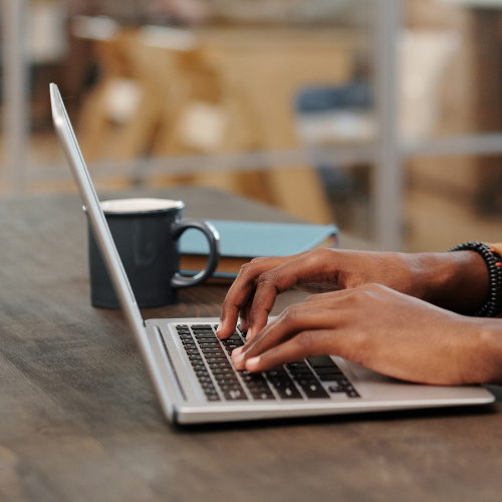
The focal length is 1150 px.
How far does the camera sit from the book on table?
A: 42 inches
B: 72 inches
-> A
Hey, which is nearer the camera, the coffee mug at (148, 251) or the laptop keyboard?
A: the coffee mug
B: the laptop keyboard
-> B
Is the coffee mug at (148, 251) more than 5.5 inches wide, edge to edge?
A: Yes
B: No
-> B
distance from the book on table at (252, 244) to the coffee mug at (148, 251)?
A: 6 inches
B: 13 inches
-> A
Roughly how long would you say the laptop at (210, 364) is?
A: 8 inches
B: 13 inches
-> B
